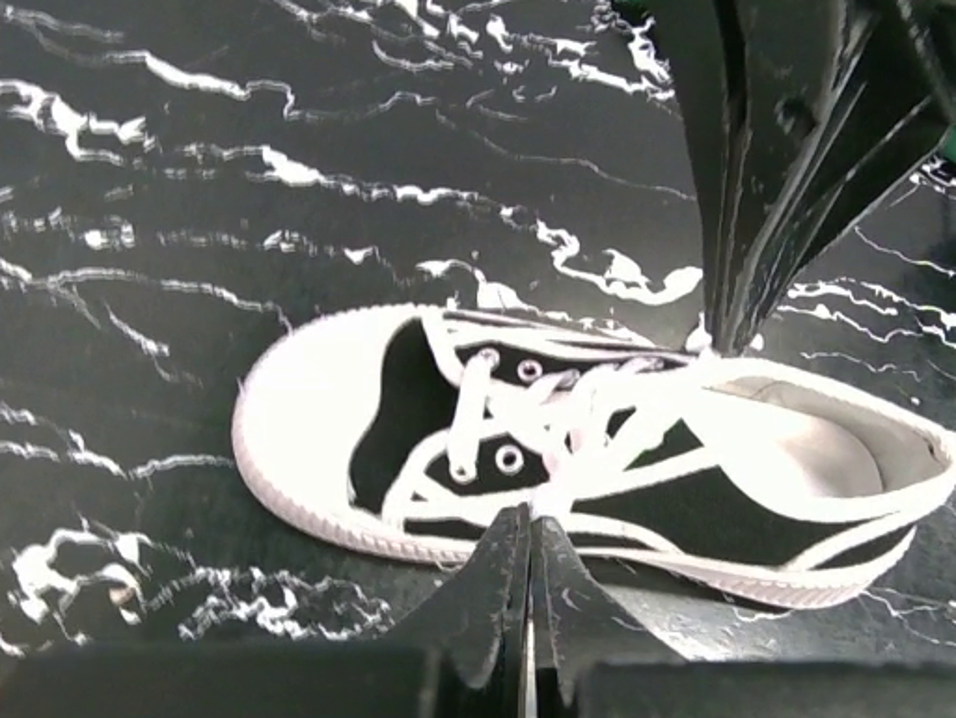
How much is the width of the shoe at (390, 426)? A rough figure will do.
0.08 meters

